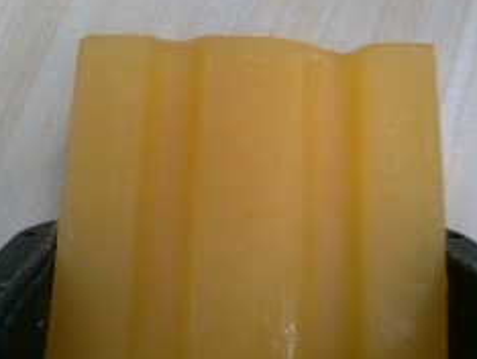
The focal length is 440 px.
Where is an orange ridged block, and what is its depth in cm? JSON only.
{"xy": [247, 347], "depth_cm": 7.2}
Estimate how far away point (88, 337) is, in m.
0.07
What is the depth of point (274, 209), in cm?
7.5
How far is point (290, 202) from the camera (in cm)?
7.5
